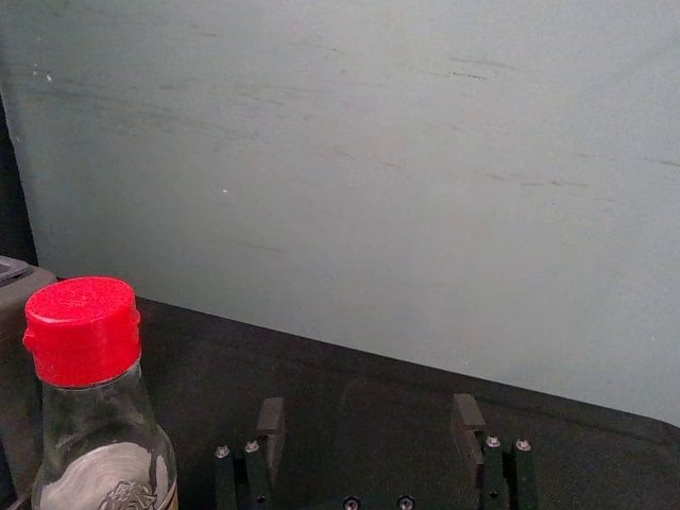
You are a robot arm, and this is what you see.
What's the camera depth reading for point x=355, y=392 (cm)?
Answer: Roughly 39.6 centimetres
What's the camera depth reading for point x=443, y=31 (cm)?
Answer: Roughly 55.1 centimetres
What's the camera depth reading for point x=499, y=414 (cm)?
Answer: Roughly 40.2 centimetres
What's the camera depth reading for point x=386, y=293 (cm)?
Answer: Roughly 71.4 centimetres
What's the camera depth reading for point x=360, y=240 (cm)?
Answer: Roughly 68.8 centimetres
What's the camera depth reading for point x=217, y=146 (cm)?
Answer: Roughly 67.8 centimetres
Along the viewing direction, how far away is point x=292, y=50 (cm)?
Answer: Roughly 60.0 centimetres
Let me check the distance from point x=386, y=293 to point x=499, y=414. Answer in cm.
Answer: Roughly 33.3 centimetres
